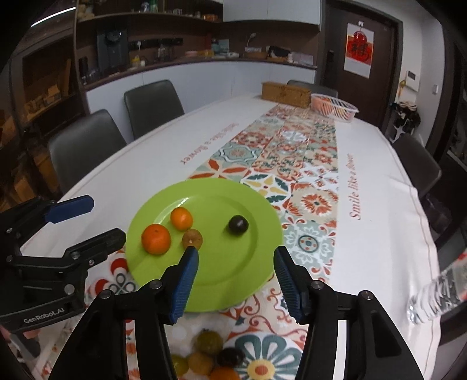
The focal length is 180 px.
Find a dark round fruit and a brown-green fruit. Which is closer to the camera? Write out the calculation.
Dark round fruit: pixel (238, 224), depth ≈ 23.4 cm
Brown-green fruit: pixel (192, 238), depth ≈ 21.2 cm
Comparison: 21.2 < 23.4
Closer: brown-green fruit
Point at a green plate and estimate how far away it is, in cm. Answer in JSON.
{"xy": [233, 281], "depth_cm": 18.9}
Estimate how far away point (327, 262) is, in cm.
21.6
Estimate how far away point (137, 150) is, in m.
0.443
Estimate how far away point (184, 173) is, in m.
0.357
